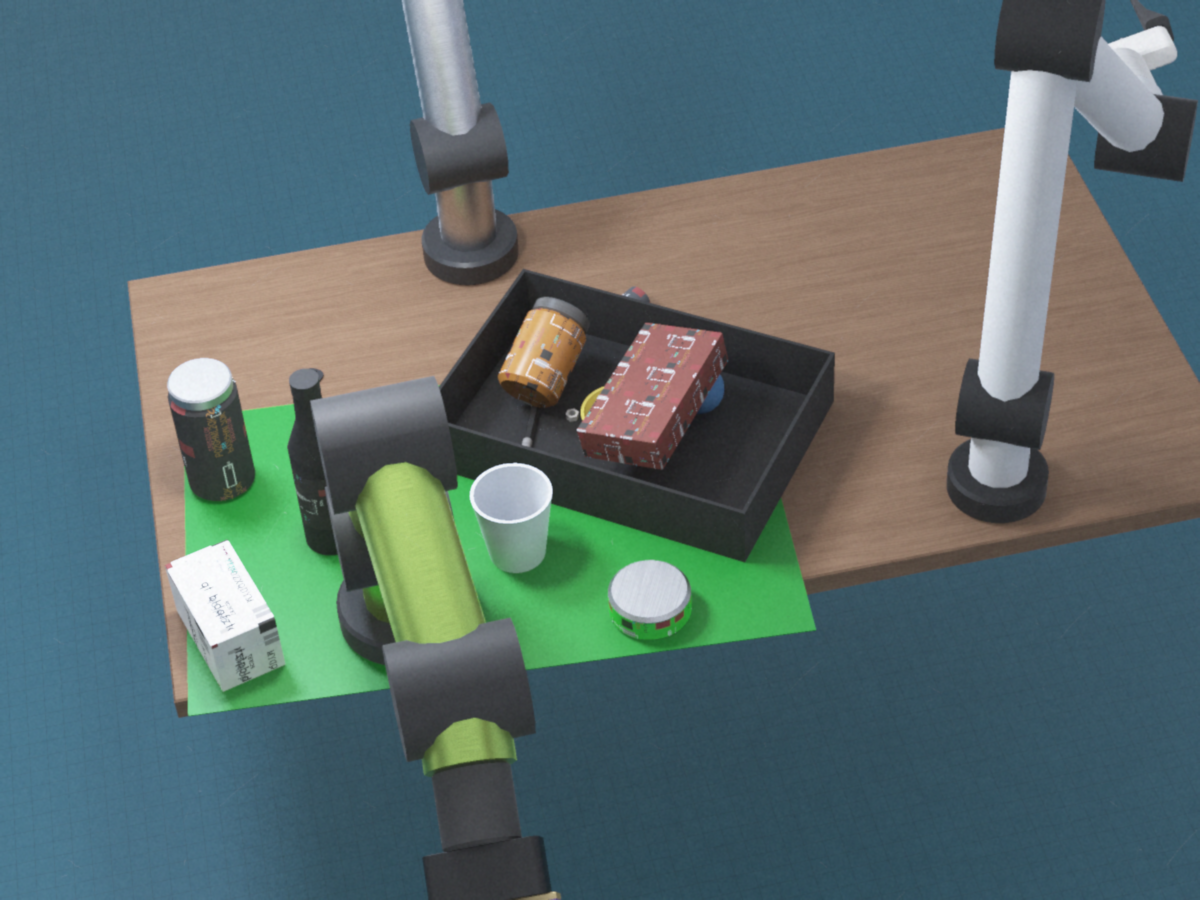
Which of these is closer to the viewer: the box at pixel x=653, y=395 or the point at x=975, y=10?
Answer: The box at pixel x=653, y=395
The jar at pixel x=210, y=429 is how far from the camera? Round it.
Answer: Around 2.5 metres
Can you measure the point at x=975, y=10 to the box at pixel x=653, y=395? Round it.
Answer: Around 2.0 metres
